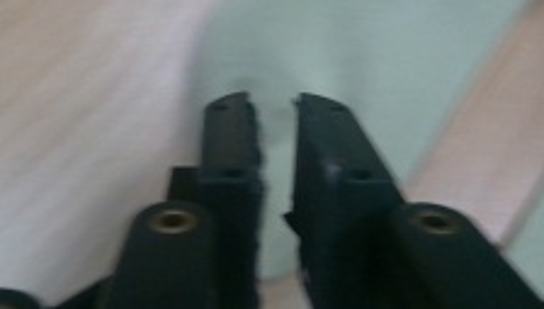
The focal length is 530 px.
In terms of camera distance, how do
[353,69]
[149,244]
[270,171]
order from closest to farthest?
[149,244]
[270,171]
[353,69]

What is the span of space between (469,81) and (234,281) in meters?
0.119

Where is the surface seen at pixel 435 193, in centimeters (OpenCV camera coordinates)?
(4.5, 1.1, 15.3)

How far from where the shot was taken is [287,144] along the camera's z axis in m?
0.142

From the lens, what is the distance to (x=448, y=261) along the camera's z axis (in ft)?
0.214

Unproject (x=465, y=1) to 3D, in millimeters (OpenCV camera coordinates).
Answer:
(63, -51, 178)

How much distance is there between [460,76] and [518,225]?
0.047 m

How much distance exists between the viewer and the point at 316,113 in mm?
94

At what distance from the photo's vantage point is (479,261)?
0.066 m

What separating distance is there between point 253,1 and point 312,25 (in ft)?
0.067

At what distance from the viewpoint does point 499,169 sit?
15.8 cm

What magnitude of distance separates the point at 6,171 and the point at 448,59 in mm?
135

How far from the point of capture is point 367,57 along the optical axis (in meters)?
0.163

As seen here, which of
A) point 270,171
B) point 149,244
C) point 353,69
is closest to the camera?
point 149,244

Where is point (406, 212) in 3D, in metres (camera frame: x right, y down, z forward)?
(0.018, 0.008, 0.074)

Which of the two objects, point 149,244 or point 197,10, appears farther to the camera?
point 197,10

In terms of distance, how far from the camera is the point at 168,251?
0.213ft

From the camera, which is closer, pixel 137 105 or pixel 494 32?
pixel 137 105

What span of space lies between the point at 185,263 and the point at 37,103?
0.105 m

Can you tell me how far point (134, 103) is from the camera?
0.150 meters

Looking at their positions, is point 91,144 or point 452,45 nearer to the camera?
point 91,144

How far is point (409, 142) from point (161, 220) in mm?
103

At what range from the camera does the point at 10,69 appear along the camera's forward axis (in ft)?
0.485
